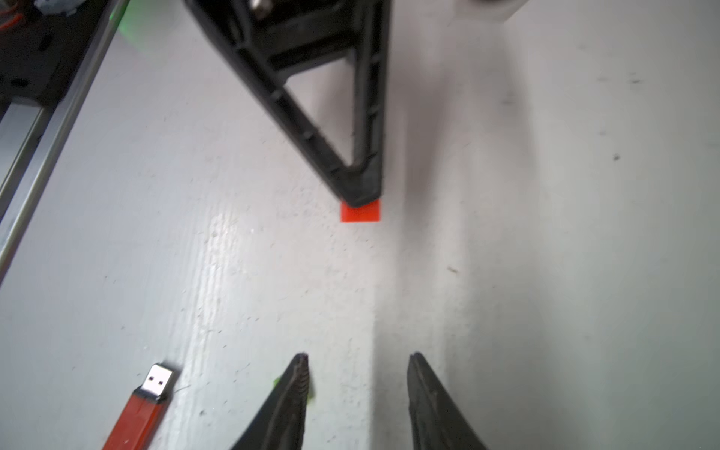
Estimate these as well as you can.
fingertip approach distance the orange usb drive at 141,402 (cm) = 2
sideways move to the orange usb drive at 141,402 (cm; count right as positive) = -12
